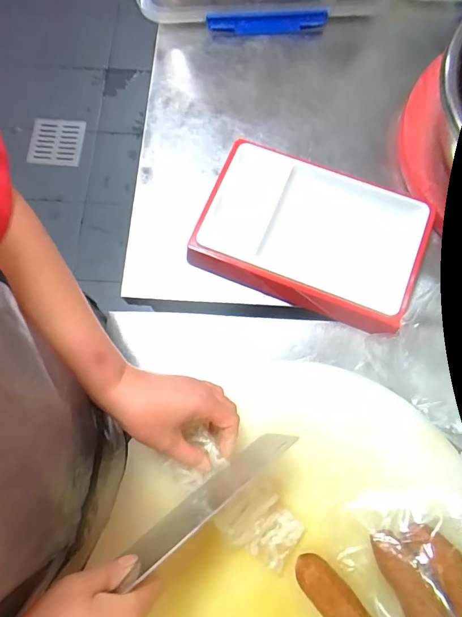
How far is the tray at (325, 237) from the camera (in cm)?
54.7
